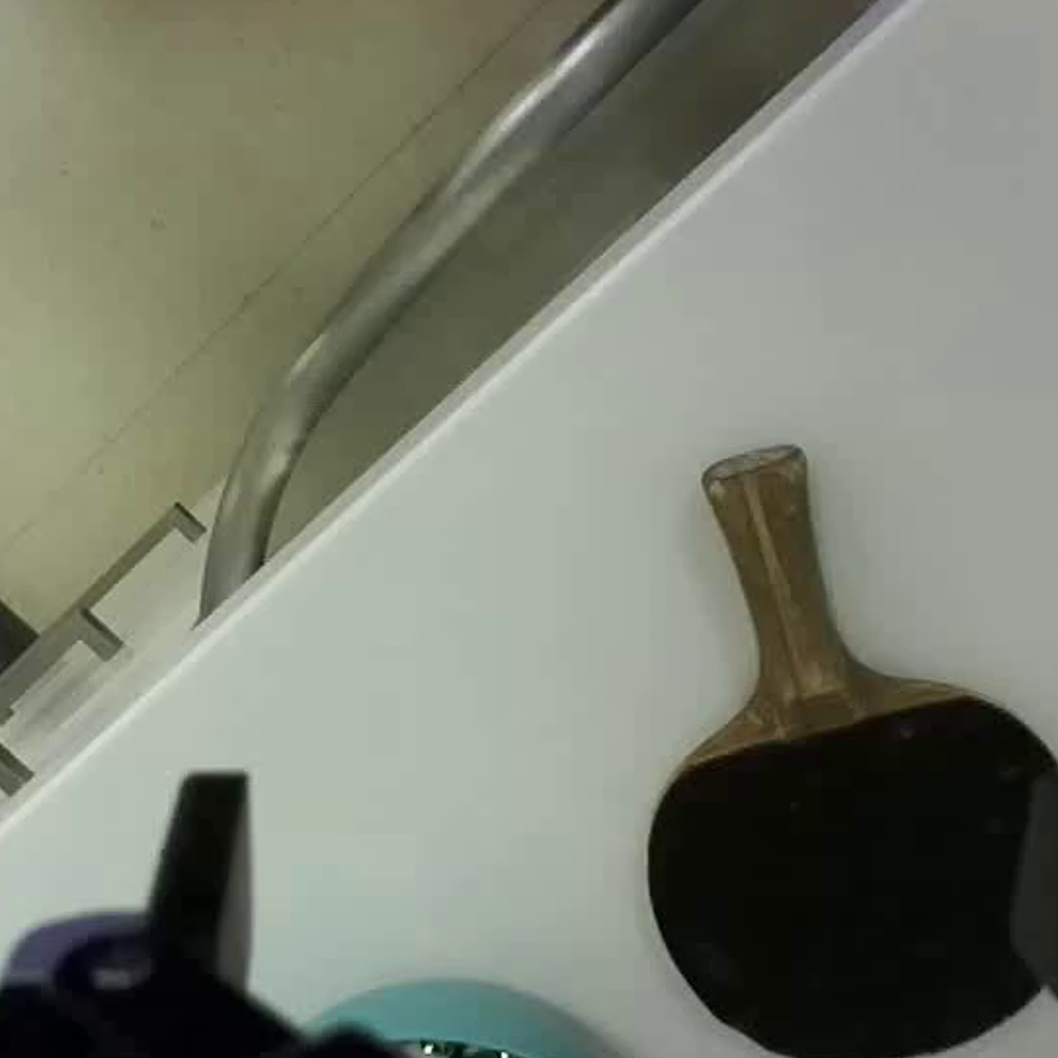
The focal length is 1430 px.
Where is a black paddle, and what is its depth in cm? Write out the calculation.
Pixel: (844, 898)
Endpoints: (700, 747), (1041, 774)
Size in the image = √((1041 - 700)² + (774 - 747)²) = 342 px
True size ≈ 11.5 cm
Distance from the camera = focal length · true size / size in the image = 1430 · 11.5 / 342 = 48.1 cm
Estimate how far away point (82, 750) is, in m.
0.540
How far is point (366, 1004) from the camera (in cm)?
54.4
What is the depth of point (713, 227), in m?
0.435
